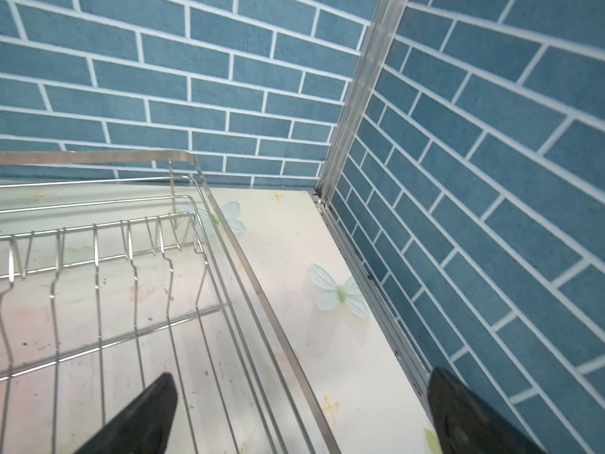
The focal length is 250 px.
camera-nearest of the dish rack at pixel [95, 275] and the surface at [404, 182]	dish rack at pixel [95, 275]
camera-nearest of the surface at [509, 320] and the surface at [398, 120]	surface at [509, 320]
camera-nearest of the surface at [454, 236] and the surface at [415, 185]	surface at [454, 236]
camera-nearest of the surface at [286, 275] and the surface at [550, 284]	surface at [550, 284]
